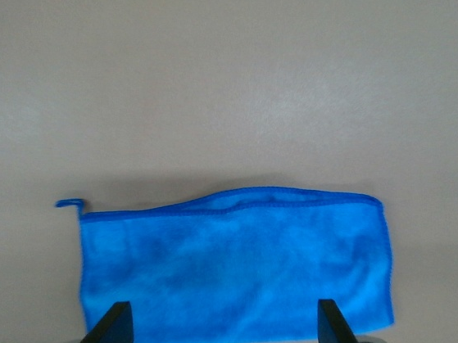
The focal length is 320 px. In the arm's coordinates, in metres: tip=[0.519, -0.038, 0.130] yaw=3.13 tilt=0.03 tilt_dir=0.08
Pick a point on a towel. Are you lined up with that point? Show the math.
Towel: at (232, 267)
Spot straight below the gripper: (237, 237)
Error right in the image ≈ -0.005 m
Error up in the image ≈ -0.029 m
Image right, in the arm's axes = (cos(yaw), sin(yaw)) = (cos(3.13), sin(3.13)) = (-1.000, 0.012)
Image up, in the arm's axes = (-sin(yaw), cos(yaw)) = (-0.012, -1.000)
Move = error right · image right + error up · image up = -0.005 · (-1.000, 0.012) + (-0.029) · (-0.012, -1.000) = (0.005, 0.029) m
New position = tip + move = (0.519, -0.038) + (0.005, 0.029) = (0.524, -0.009) m
Distance to move = √(0.005² + 0.029²) = 0.029 m
Lined up (within 0.02 m)? 0.029 ≥ 0.02, so no
